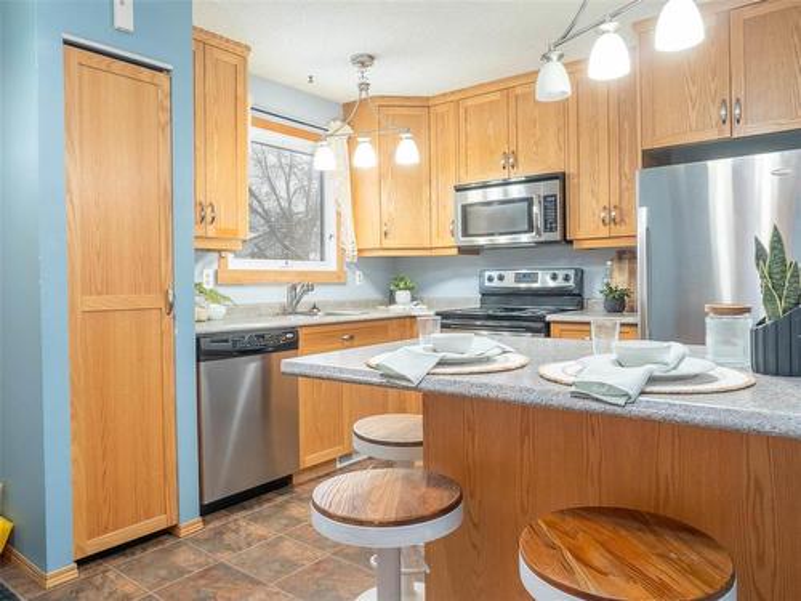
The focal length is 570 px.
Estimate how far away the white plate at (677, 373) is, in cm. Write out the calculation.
Endpoints: (563, 368), (714, 368)
Real size ≈ 28.9 cm
Apparent size = 714 − 563 = 151 px
Distance = focal length × real size ÷ apparent size = 570 × 28.9 ÷ 151 = 109.1 cm
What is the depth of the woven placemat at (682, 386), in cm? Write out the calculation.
Endpoints: (539, 374), (755, 382)
Real size ≈ 39.4 cm
Apparent size = √((755 − 539)² + (382 − 374)²) = 216 px
Distance = focal length × real size ÷ apparent size = 570 × 39.4 ÷ 216 = 104.0 cm
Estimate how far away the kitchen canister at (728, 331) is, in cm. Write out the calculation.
Endpoints: (728, 303), (728, 366)
Real size ≈ 13.5 cm
Apparent size = 366 − 303 = 63 px
Distance = focal length × real size ÷ apparent size = 570 × 13.5 ÷ 63 = 122.1 cm
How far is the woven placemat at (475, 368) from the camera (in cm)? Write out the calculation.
Endpoints: (366, 366), (528, 362)
Real size ≈ 36.6 cm
Apparent size = √((528 − 366)² + (366 − 362)²) = 162 px
Distance = focal length × real size ÷ apparent size = 570 × 36.6 ÷ 162 = 128.8 cm
